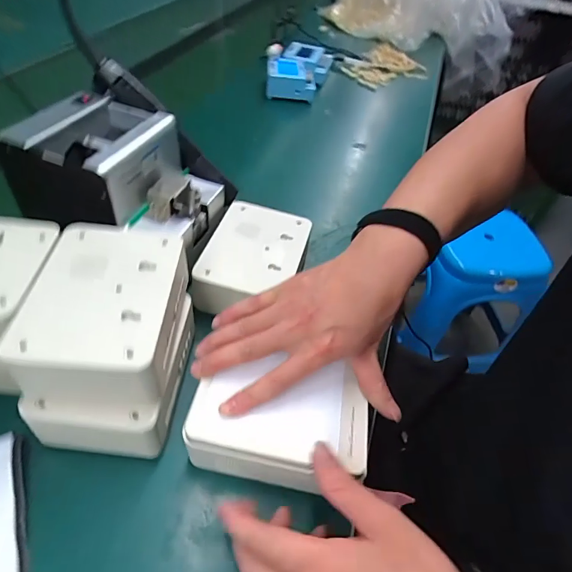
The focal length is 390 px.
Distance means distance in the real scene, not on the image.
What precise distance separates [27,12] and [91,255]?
117.7 cm

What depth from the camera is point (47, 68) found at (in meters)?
0.912

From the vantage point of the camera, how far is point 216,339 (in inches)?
12.80

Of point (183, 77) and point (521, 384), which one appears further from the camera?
point (183, 77)

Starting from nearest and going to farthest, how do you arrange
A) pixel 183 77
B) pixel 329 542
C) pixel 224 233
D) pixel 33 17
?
pixel 329 542
pixel 224 233
pixel 183 77
pixel 33 17

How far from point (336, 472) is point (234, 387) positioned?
0.110 meters

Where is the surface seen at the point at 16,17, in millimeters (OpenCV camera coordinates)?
(-739, -734, 1084)

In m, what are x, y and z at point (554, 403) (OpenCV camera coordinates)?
(0.223, 0.099, 0.333)

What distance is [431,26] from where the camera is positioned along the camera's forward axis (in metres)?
1.142

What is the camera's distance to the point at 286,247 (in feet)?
1.455

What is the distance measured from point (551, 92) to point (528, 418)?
26.7cm

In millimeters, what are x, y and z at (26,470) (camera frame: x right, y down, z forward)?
(-209, 148, 303)

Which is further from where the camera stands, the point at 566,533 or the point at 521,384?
the point at 521,384

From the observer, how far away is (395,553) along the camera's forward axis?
8.50 inches

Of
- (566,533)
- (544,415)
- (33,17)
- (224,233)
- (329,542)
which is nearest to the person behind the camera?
(329,542)

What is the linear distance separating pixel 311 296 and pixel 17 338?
0.685ft

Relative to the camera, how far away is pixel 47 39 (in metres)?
1.134

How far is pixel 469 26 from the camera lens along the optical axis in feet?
3.791

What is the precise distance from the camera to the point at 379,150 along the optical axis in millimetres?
1241

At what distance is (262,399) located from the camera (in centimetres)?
29.6

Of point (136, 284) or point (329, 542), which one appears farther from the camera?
point (136, 284)

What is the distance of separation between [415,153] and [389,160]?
8.7cm

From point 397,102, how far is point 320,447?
1.010m
